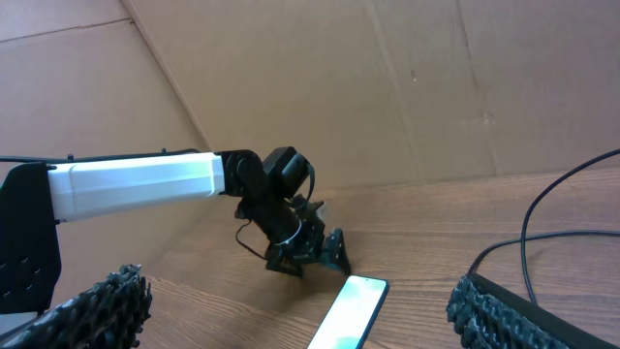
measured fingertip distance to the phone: 40.7 cm
